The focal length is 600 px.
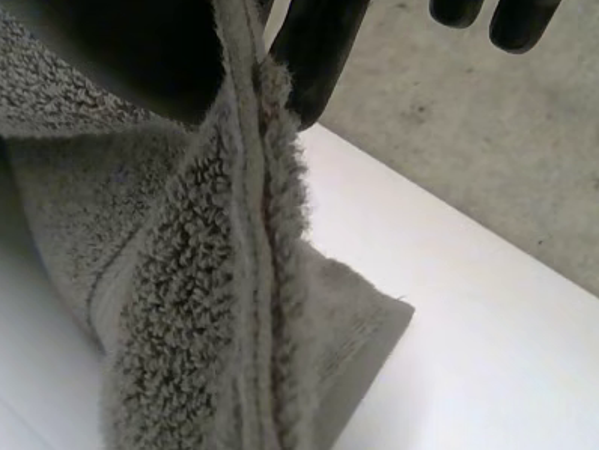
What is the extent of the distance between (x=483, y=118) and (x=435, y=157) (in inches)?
2.72

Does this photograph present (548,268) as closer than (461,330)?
No

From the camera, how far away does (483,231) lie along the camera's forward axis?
0.653 meters

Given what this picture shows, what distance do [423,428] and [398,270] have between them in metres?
0.166

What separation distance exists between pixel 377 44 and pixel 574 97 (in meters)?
0.219

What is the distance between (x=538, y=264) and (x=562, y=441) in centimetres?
27.4

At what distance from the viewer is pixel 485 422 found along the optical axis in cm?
38.0

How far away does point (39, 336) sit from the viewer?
0.254 meters

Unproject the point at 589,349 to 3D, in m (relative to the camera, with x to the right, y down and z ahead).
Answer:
(0.250, 0.107, 0.526)

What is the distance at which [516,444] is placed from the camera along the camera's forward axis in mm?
377

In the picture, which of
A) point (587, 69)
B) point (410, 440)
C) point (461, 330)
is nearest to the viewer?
point (410, 440)

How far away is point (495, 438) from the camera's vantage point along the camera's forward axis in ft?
1.221

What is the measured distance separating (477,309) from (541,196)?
211 millimetres

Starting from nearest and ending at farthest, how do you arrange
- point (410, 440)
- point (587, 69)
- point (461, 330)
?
point (410, 440) < point (461, 330) < point (587, 69)

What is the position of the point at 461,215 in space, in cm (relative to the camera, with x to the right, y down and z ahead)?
(17.7, -1.1, 65.8)

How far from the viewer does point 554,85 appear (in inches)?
23.95

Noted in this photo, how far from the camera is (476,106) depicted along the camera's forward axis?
64.7 cm

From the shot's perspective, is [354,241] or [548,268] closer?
[354,241]

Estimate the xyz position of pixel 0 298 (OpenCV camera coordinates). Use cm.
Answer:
(-13.0, 3.2, 25.7)

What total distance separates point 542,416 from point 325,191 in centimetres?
26.3

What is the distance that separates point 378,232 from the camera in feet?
1.780

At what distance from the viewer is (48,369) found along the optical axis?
0.805ft

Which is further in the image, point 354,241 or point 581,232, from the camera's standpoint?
point 581,232
